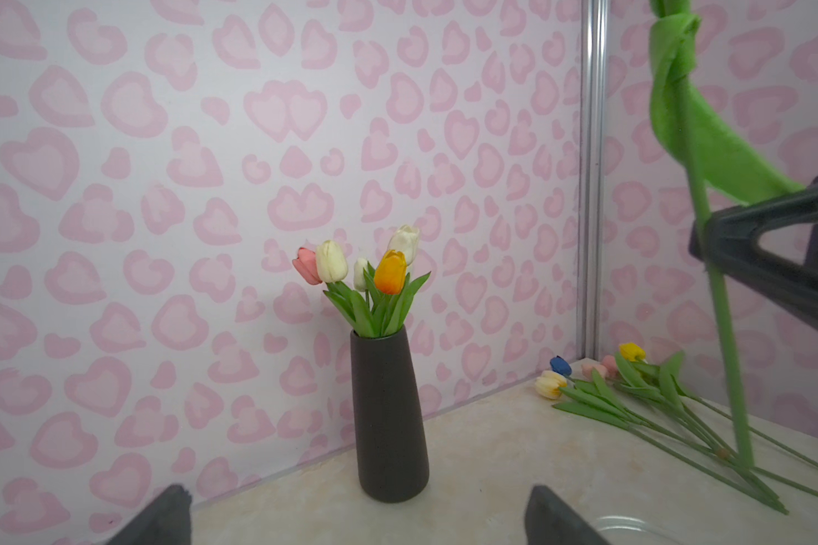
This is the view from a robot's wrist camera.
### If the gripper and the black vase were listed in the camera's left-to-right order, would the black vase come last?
yes

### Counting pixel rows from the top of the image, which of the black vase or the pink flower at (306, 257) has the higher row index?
the black vase

